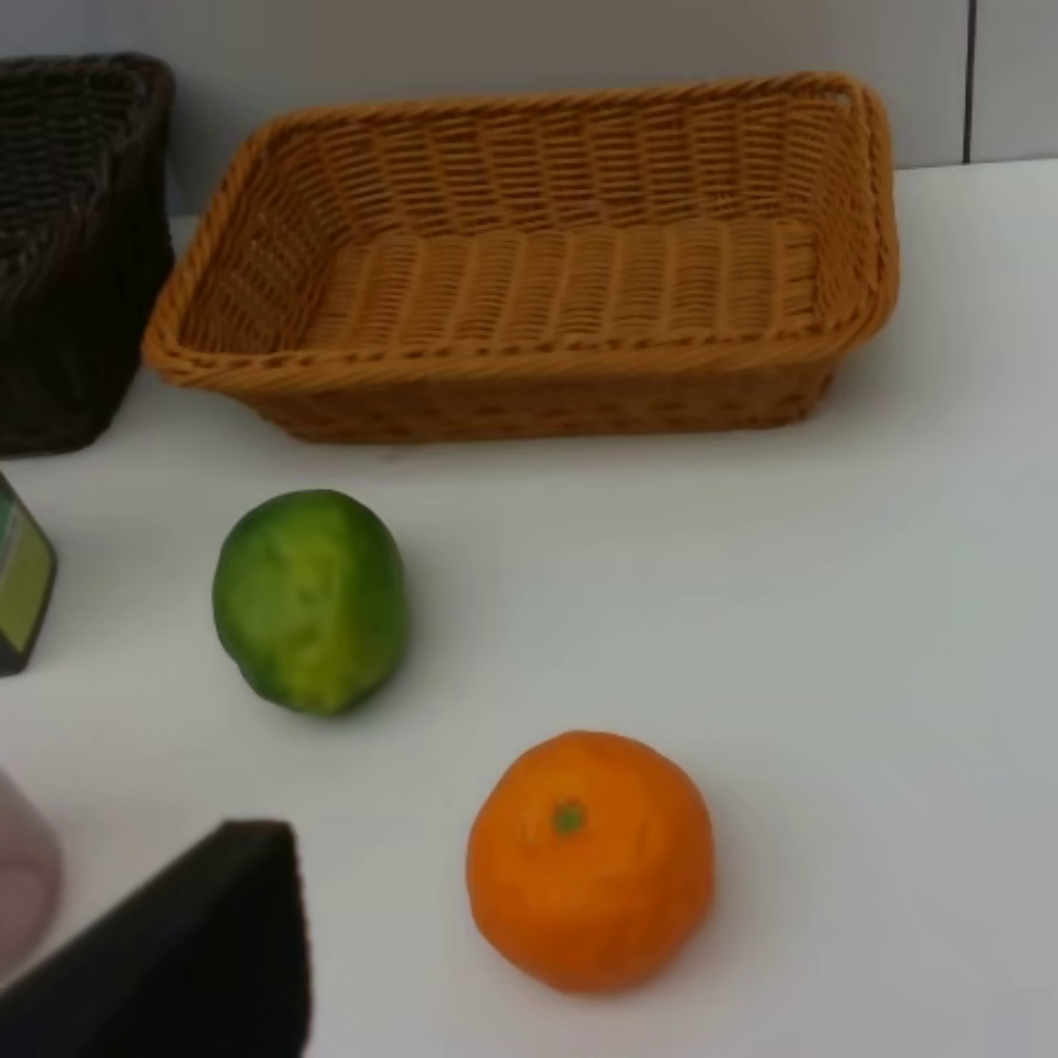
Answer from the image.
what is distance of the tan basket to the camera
65.4 centimeters
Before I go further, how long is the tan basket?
29.7 centimeters
